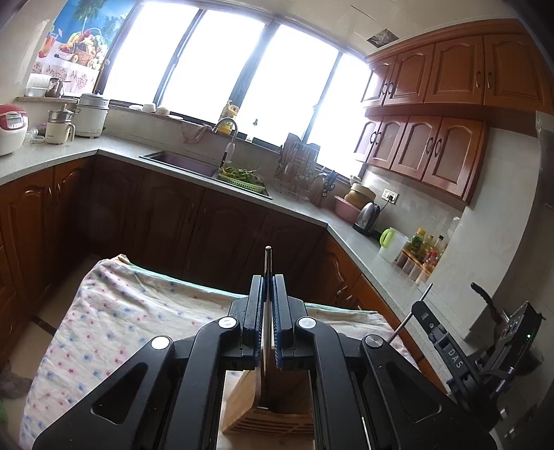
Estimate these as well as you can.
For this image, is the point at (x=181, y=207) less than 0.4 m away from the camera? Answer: nope
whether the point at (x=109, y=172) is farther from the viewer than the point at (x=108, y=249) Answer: nope
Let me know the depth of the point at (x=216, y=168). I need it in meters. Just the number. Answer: 1.44
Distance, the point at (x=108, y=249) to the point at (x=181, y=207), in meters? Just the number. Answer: 0.63
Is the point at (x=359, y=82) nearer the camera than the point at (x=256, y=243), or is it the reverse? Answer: point at (x=256, y=243)
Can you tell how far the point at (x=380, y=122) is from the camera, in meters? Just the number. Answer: 1.42
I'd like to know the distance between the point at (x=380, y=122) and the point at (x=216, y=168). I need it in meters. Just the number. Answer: 1.29
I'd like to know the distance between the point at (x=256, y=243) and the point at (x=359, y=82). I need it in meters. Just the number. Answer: 1.77
